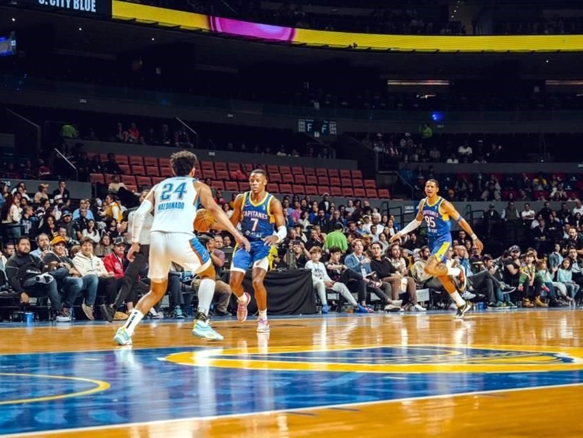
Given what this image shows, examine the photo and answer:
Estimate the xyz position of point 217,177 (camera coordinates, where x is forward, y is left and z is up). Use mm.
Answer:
(31234, 2420, 1343)

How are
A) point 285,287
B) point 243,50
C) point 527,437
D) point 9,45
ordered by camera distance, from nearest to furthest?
point 527,437 → point 285,287 → point 9,45 → point 243,50

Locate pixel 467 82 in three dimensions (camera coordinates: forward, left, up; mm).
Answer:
(45950, -8409, 6527)

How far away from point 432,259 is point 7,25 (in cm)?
2217

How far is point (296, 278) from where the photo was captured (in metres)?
18.3

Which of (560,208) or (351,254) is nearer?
(351,254)

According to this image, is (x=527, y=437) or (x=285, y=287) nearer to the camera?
(x=527, y=437)

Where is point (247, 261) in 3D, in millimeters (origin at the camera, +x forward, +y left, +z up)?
(12480, 568, -555)

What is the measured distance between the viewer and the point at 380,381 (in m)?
6.09

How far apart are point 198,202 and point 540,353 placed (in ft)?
12.8

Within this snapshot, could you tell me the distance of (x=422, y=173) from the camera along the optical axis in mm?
37626

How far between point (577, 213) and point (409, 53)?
12420mm

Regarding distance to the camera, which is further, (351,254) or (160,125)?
(160,125)

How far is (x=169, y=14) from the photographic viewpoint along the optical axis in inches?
1349

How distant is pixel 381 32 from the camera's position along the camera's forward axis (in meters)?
40.5

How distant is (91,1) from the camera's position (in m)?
30.9

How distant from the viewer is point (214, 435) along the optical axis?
4.14 meters

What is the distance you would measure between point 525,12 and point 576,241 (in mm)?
20878

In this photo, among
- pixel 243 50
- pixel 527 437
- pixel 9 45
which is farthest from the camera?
pixel 243 50

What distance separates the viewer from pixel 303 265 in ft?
67.0

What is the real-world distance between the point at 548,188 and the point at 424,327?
1025 inches

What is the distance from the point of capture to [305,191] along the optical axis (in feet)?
108

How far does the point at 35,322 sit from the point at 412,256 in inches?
373
